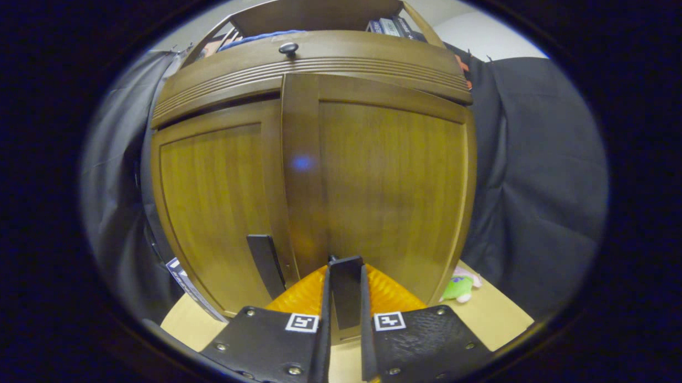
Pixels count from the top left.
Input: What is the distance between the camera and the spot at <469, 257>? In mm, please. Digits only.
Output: 785
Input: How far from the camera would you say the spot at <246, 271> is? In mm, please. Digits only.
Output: 229
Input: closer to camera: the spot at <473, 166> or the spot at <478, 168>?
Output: spot at <473, 166>
